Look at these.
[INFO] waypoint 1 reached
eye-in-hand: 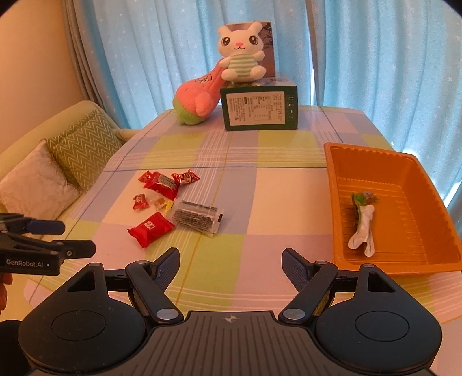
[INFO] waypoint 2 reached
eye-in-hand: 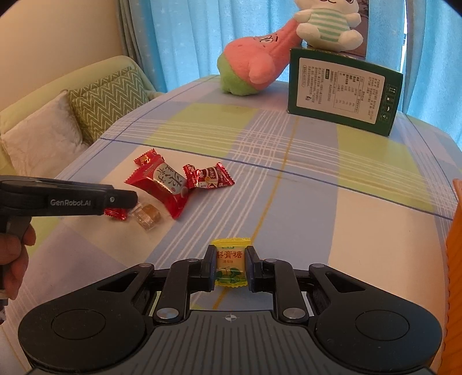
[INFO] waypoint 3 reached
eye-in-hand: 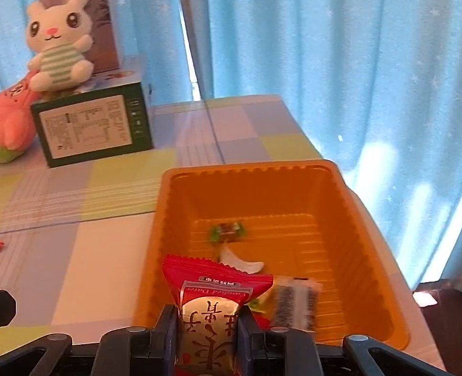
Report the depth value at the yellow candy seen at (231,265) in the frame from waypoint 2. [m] 0.13 m
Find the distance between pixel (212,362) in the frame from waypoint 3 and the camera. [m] 0.12 m
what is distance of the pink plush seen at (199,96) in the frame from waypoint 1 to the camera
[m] 0.59 m
